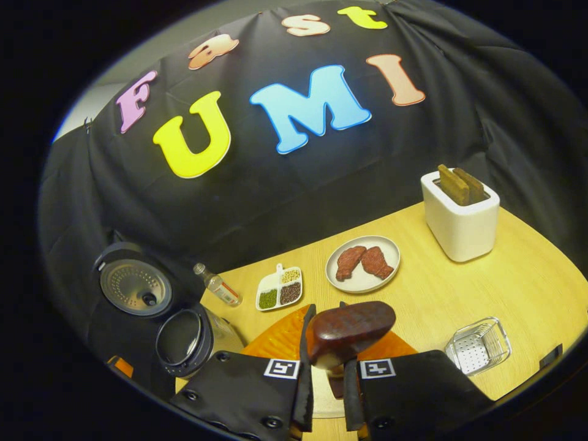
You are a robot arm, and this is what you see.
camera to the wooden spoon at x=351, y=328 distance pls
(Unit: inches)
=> That's 2.3 in.
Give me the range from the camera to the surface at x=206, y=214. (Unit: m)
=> Somewhere near 0.752 m.
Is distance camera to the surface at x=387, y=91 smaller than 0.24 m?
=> nope
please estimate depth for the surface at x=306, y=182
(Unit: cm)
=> About 69.7 cm from the camera.
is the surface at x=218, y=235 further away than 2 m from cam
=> nope
